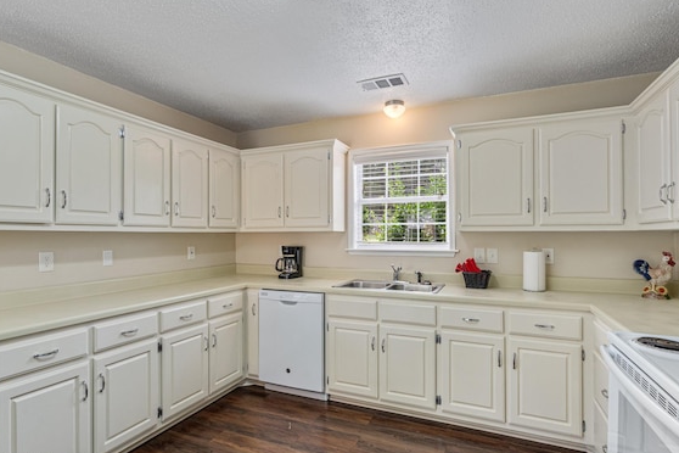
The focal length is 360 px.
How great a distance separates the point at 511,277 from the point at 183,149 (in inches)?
114

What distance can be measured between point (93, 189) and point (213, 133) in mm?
1700

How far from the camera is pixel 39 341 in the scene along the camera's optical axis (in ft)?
5.79

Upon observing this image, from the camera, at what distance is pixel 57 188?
212cm

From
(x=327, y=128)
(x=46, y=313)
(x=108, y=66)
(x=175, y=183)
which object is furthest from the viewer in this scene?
(x=327, y=128)

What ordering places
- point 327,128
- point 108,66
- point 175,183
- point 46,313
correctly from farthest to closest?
1. point 327,128
2. point 175,183
3. point 108,66
4. point 46,313

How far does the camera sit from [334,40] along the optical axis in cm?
214

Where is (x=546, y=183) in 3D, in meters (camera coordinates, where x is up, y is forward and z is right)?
(0.31, 2.61, 1.49)

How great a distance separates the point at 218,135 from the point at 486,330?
319cm

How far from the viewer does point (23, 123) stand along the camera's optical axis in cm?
196

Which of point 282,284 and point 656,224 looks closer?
point 656,224

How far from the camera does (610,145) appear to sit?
8.04 feet

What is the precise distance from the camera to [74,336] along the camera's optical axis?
6.29 feet

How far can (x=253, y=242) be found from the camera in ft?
13.1

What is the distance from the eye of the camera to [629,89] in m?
2.68

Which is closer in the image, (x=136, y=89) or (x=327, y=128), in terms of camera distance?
(x=136, y=89)

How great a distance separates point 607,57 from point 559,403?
7.33 feet

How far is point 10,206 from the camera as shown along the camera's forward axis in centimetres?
192

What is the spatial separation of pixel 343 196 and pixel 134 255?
1.88 metres

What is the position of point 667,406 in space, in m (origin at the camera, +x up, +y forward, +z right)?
(-0.54, 1.10, 0.99)

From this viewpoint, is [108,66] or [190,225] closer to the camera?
[108,66]

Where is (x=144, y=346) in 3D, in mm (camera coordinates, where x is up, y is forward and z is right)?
(-755, 2287, -1232)

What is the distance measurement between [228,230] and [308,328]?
50.8 inches
